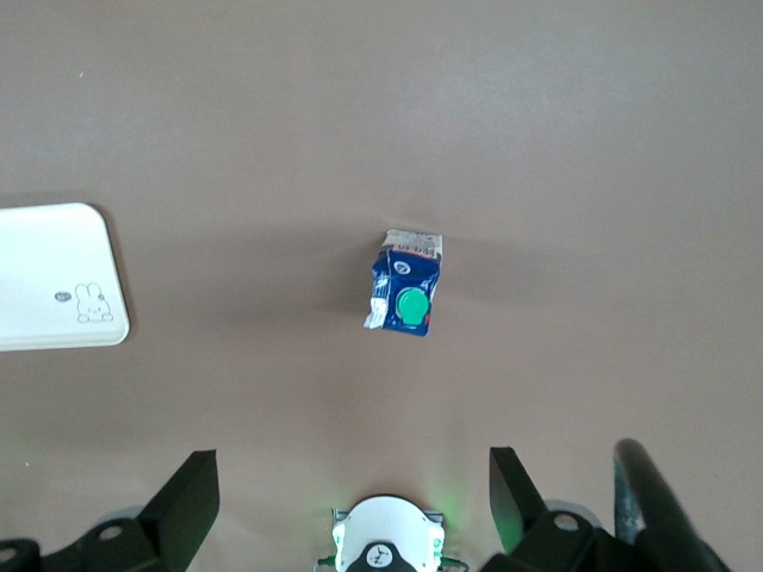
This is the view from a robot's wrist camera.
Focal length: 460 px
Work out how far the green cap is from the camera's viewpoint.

450 millimetres

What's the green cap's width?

31 millimetres

